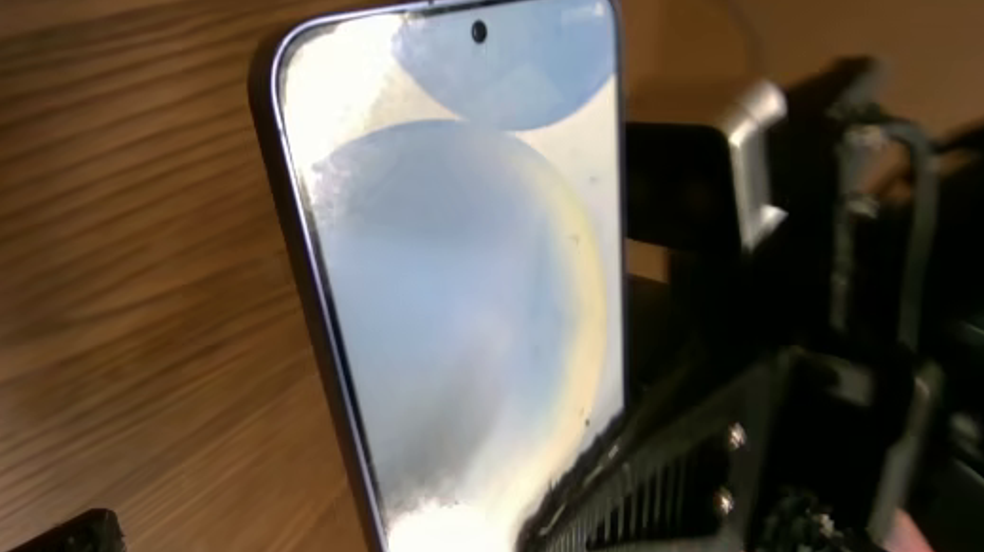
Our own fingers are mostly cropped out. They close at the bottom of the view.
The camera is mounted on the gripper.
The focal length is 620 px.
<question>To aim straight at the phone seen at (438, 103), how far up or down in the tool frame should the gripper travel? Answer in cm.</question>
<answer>Just 6.0 cm up.</answer>
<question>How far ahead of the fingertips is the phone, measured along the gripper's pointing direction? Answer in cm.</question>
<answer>3.4 cm in the pointing direction.</answer>
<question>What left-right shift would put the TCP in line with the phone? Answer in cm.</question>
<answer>That's 0.3 cm to the right.</answer>
